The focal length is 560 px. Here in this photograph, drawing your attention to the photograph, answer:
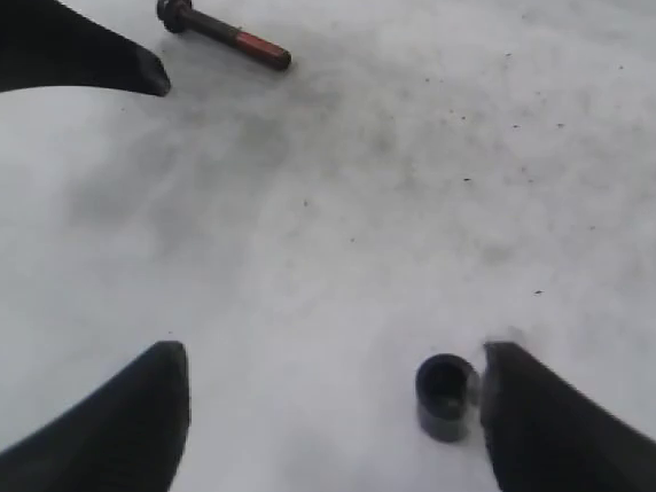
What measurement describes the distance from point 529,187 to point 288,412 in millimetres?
121

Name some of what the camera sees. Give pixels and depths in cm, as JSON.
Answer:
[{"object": "short black sleeve", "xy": [447, 396], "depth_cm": 15.9}]

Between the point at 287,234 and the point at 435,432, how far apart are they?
0.09m

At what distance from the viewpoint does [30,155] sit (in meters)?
0.26

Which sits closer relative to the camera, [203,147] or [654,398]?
[654,398]

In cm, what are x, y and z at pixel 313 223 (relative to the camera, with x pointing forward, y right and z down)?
(22.0, -0.6, -0.9)

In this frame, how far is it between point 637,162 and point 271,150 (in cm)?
14.4

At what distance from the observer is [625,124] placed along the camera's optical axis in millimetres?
221

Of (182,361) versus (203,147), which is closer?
(182,361)

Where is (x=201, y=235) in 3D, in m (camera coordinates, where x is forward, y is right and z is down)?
(0.224, -0.050, -0.004)

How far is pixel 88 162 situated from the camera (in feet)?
0.82

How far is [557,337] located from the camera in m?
0.19

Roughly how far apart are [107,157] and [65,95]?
0.05 m

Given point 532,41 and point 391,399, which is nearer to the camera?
point 391,399

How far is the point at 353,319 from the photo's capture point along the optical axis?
19.9 centimetres

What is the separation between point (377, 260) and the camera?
20.8 centimetres

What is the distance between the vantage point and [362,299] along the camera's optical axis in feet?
0.66

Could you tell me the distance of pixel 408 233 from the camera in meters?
0.21
